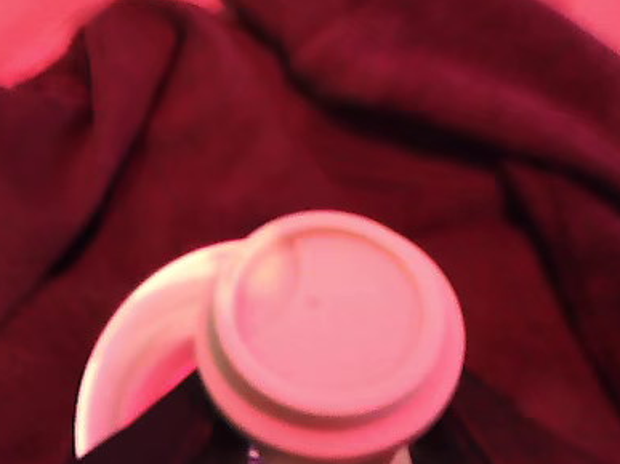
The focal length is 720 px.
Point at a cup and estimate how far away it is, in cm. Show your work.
Location: (330, 332)
Edges: (229, 257), (423, 431)
Apparent size = √((423 − 229)² + (431 − 257)²) = 261 px
True size ≈ 3.5 cm
Distance = focal length × true size / apparent size = 720 × 3.5 / 261 = 9.7 cm
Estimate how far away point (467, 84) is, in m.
0.28
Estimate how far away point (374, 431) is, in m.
0.09
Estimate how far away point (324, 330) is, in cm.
9.7
